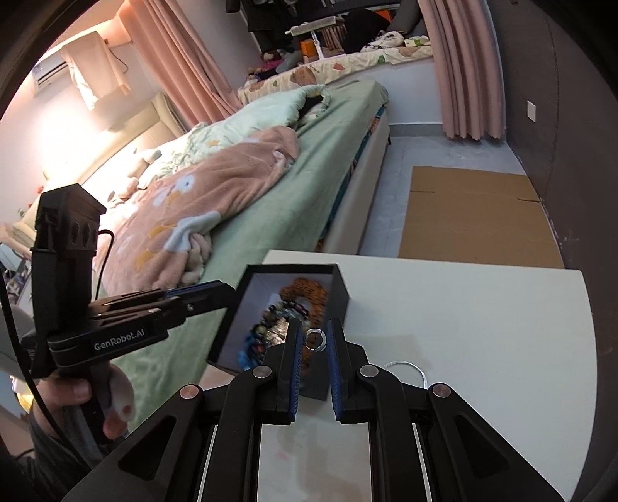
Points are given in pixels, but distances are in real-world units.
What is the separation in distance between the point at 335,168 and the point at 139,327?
1.864ft

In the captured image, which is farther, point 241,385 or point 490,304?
point 490,304

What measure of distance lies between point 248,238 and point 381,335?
27.5cm

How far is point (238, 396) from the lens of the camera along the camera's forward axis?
2.47 inches

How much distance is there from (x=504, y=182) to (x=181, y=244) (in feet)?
4.29

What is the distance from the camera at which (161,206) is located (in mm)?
480

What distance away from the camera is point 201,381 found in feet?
0.79

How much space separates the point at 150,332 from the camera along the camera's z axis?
10.6cm

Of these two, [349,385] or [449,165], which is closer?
[349,385]

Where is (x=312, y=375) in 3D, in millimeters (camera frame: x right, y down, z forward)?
(0, 81, 163)

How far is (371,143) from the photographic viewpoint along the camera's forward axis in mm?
887

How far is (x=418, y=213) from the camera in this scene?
903 millimetres

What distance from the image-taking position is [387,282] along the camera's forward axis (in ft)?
0.82

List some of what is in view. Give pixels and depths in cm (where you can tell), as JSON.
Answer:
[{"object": "small silver ring", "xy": [314, 340]}, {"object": "white table", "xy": [483, 309], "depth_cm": 18.7}, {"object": "thin silver bangle", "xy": [406, 367]}, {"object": "black jewelry box", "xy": [342, 286], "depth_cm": 22.7}]

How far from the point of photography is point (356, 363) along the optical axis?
0.08m

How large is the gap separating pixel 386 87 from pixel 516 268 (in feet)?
4.96

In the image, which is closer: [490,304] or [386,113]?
[490,304]

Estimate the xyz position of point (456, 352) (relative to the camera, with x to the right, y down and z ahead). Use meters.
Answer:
(0.130, 0.078, 0.175)
